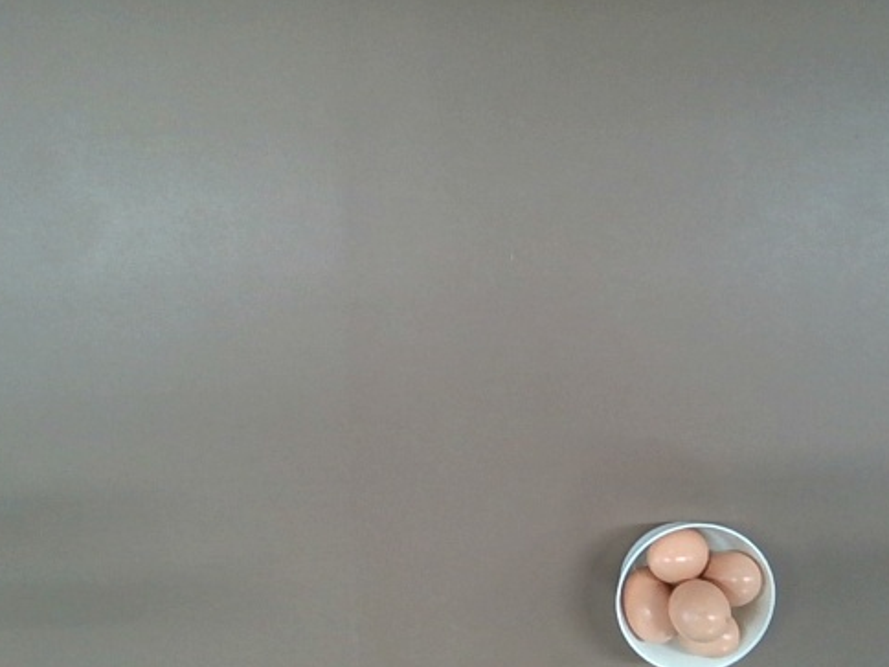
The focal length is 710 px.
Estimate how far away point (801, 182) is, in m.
0.521
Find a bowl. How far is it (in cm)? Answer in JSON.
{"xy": [753, 616], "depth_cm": 53.0}
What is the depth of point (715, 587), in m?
0.513
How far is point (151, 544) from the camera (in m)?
0.570
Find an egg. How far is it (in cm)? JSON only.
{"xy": [643, 598], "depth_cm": 52.6}
